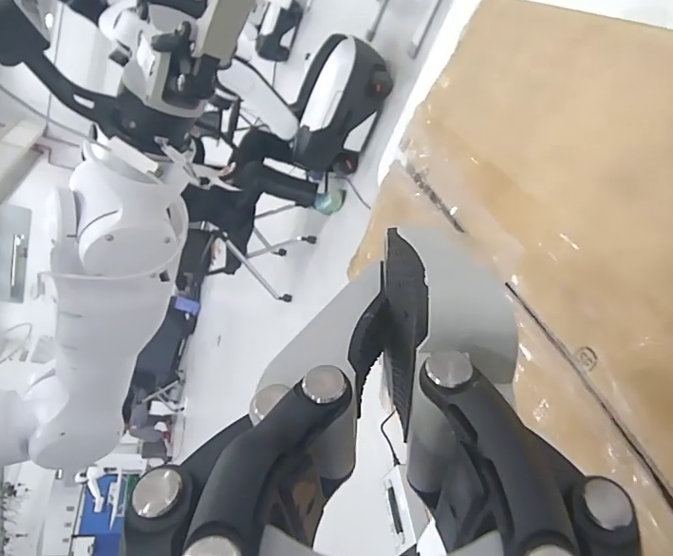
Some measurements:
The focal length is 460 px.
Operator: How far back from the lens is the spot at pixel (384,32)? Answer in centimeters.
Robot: About 234.5 cm.
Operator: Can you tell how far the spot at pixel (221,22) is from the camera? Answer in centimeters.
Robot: About 26.4 cm from the camera.
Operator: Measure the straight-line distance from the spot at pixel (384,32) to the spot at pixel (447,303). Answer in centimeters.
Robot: Estimated: 260.4 cm.
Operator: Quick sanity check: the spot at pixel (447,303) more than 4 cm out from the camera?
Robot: Yes
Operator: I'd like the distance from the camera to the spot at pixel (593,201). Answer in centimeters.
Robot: It's 16.6 cm away.
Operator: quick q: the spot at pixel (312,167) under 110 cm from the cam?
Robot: No
